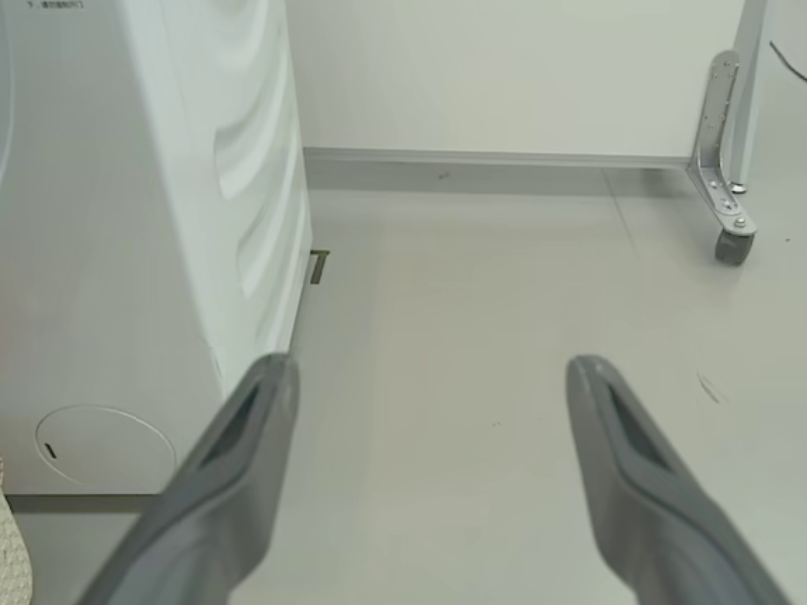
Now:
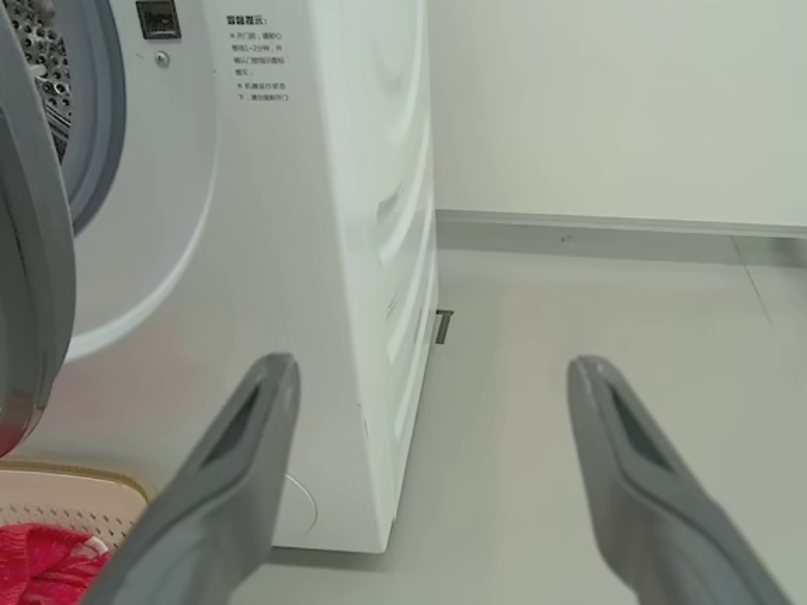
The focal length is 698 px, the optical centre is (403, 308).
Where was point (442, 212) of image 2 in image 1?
[311, 150]
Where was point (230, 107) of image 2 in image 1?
[21, 17]
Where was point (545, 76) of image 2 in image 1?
[411, 6]
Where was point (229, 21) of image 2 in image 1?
out of view
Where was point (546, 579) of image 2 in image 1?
[415, 504]
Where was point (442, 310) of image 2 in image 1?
[317, 250]
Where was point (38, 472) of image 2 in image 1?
out of view
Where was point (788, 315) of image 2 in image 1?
[652, 242]
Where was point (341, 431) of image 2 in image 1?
[190, 369]
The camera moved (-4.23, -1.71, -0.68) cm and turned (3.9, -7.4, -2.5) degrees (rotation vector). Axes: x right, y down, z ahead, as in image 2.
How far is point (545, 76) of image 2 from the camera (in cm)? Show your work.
In image 1: (411, 6)
Lens distortion: small
With the camera's turn undone = (411, 6) rotated by (-3.9, 7.4, 2.5) degrees = (512, 61)
Shift in x = 512 - 545 = -33 px
Pixels from centre = 512 - 403 = 109 px
Depth = (focal length * move right - pixels from centre * move ahead) / shift = (698 * (-4.23) - 109 * (-0.68)) / (-33) = (-2952.54 - (-74.12)) / (-33) = -2878.42 / (-33) = 87.2 cm
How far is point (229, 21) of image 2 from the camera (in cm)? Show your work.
In image 1: out of view, so can't triangulate
Estimated depth: about 34.3 cm
